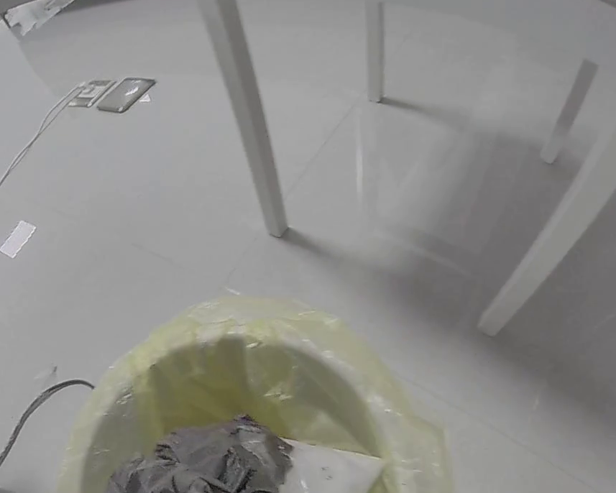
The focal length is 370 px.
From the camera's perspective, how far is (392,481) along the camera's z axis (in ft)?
0.592

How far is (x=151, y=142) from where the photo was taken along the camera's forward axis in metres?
0.777

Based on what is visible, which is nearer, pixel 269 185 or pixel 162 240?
pixel 269 185

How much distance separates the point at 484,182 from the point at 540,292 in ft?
0.662

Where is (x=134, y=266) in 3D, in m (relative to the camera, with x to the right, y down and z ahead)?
(-0.286, 0.024, 0.586)

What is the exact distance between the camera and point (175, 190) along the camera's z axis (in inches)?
26.72

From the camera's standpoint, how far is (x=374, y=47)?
2.215 ft

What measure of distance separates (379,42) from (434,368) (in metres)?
0.548

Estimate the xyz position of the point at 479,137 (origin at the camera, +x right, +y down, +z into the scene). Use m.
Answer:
(0.312, -0.206, 0.691)

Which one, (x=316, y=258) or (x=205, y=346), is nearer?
(x=205, y=346)

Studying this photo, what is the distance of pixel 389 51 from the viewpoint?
34.80 inches

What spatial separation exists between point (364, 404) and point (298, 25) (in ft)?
3.468

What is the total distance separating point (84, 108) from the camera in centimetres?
93.1

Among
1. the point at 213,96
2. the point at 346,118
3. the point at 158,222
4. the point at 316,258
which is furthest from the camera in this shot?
the point at 213,96

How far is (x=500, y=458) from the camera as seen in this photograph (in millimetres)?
383

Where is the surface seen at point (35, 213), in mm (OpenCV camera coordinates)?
(-593, -110, 712)

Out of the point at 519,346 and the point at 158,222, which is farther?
the point at 158,222

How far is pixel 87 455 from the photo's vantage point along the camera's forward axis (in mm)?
191

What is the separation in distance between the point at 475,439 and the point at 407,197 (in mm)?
368

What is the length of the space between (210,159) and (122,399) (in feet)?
1.866

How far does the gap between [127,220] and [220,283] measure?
0.250m

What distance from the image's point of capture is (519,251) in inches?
21.52

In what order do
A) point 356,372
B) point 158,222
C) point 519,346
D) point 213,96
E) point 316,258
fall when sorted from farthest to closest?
point 213,96, point 158,222, point 316,258, point 519,346, point 356,372
